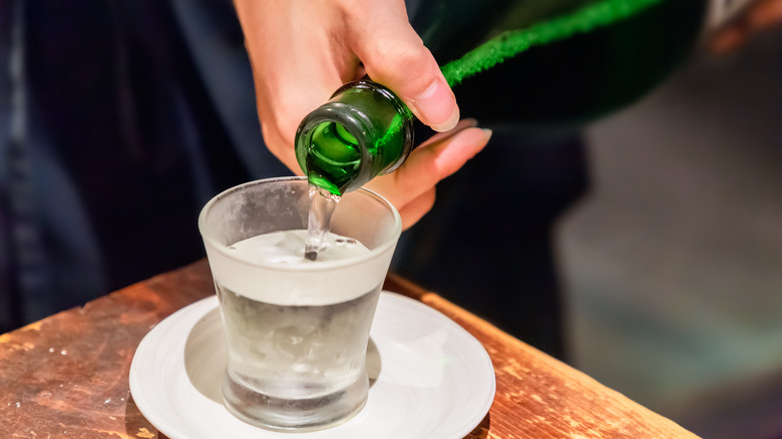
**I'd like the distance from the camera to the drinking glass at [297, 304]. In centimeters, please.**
35.6 cm

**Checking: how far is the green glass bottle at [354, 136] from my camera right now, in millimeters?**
386 mm

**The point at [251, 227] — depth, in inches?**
15.6 in

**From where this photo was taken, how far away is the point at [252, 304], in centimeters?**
36.1 cm

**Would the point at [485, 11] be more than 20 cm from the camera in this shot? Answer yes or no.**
yes

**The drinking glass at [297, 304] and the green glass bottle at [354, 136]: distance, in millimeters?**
67 mm

